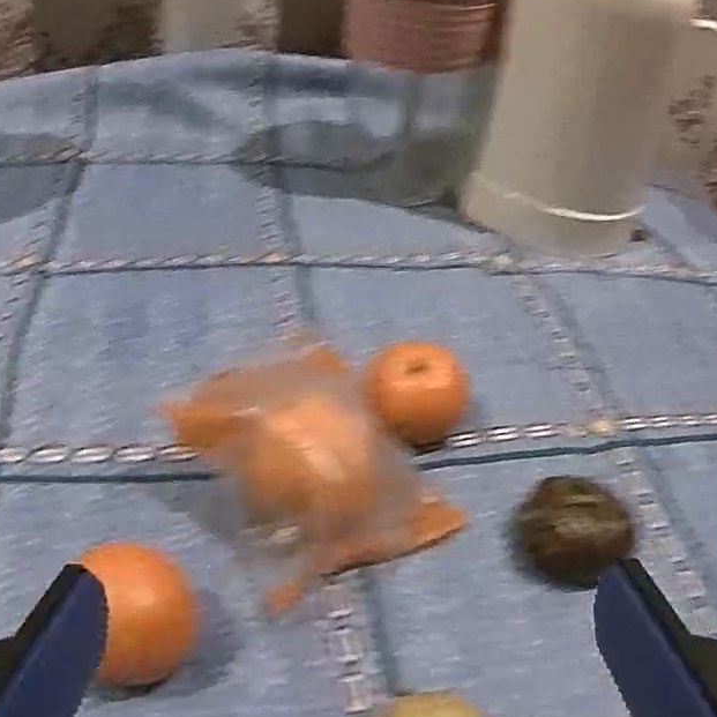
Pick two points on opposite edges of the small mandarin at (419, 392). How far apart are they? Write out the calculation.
Physical size ≈ 4.0 cm
Endpoints: (387, 346), (449, 434)
Size in the image = √((449 − 387)² + (434 − 346)²) = 108 px
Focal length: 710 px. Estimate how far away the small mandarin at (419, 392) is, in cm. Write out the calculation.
Distance from the camera = focal length × physical size / size in the image = 710 × 4.0 / 108 = 26.3 cm
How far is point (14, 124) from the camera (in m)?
0.438
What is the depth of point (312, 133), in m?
0.478
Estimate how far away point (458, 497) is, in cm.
25.5
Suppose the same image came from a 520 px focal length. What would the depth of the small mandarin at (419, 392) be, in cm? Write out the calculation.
Distance from the camera = focal length × physical size / size in the image = 520 × 4.0 / 108 = 19.3 cm
